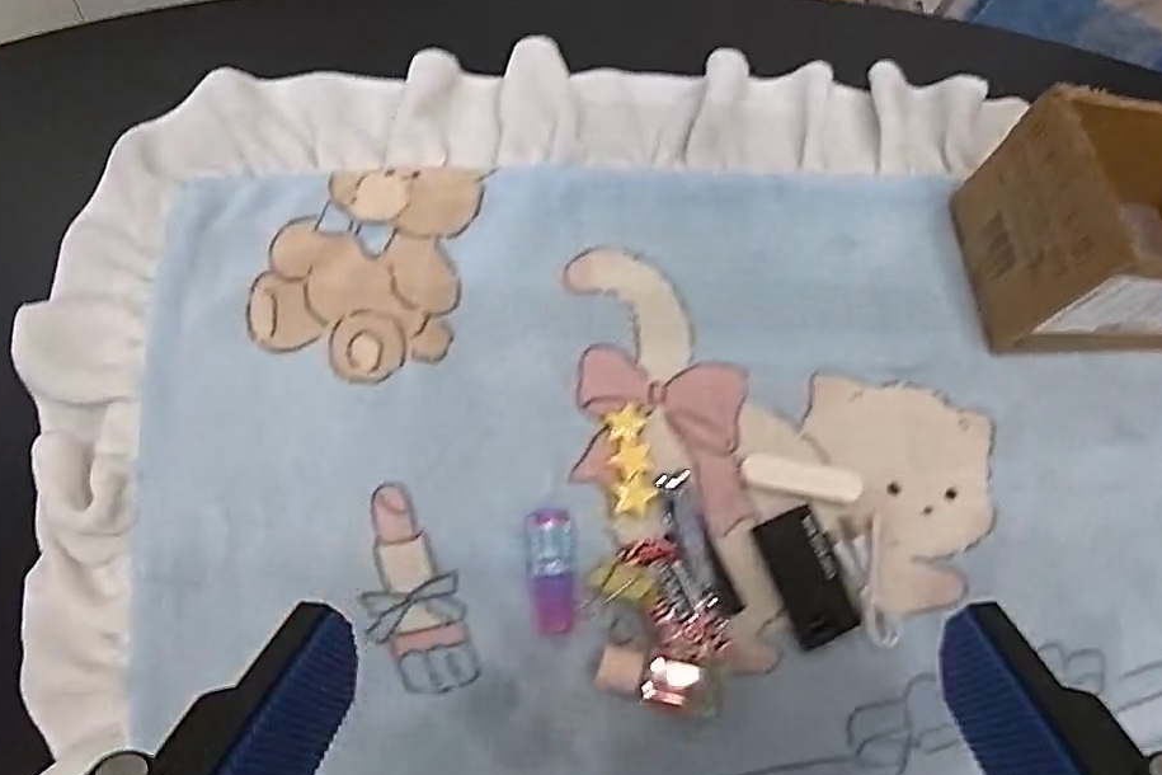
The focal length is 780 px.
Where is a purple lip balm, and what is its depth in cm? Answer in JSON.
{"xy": [550, 529], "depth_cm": 31.7}
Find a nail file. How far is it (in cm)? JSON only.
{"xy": [790, 477], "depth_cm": 35.0}
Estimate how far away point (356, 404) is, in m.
0.33
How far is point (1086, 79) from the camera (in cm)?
51.7
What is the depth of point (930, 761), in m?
0.32
